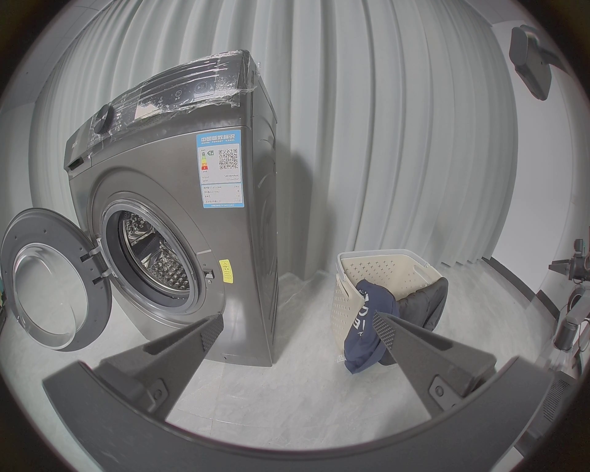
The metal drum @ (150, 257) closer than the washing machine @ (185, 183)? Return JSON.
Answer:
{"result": false}
